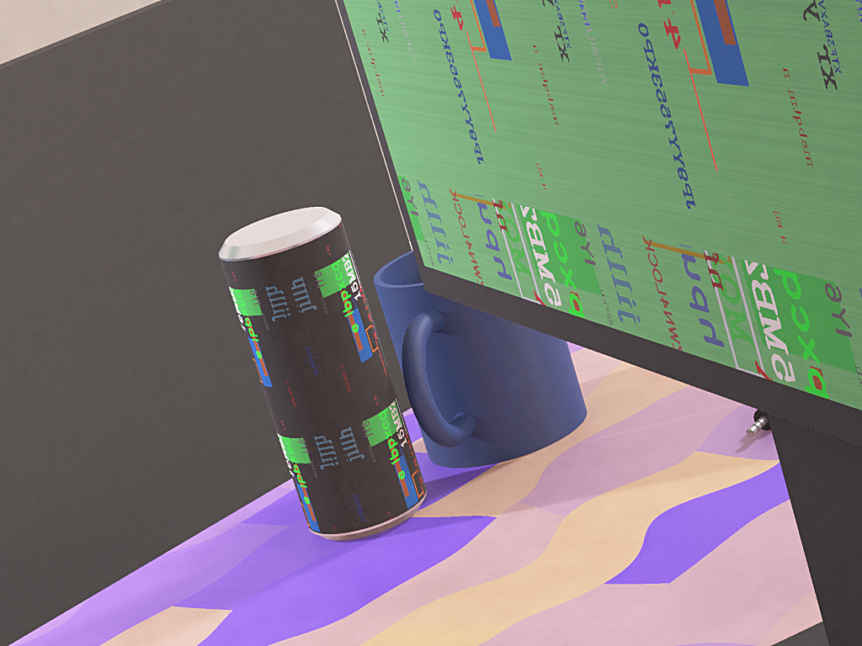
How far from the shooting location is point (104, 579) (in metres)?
1.413

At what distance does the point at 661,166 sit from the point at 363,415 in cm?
36.7

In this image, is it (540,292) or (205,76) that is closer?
(540,292)

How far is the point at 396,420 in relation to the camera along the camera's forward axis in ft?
3.264

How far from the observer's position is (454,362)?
1.025 m

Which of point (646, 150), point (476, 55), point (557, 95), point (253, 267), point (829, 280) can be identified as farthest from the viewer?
point (253, 267)

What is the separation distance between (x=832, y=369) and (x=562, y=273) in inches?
6.04

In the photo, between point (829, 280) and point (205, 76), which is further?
point (205, 76)

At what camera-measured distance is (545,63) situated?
2.229 ft

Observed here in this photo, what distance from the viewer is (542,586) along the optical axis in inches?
35.04

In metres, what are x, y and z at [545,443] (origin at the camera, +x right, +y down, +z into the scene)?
(0.050, 0.053, 1.037)

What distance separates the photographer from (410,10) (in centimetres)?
76.2

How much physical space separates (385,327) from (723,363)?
0.921 meters

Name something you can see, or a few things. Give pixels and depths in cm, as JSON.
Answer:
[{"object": "mug", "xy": [476, 375], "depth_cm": 102.5}]

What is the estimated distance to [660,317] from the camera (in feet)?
2.204

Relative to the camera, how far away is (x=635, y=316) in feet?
2.257

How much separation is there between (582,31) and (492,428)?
0.403m

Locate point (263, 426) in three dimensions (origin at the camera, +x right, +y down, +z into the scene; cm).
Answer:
(-10.5, 6.5, 149.2)
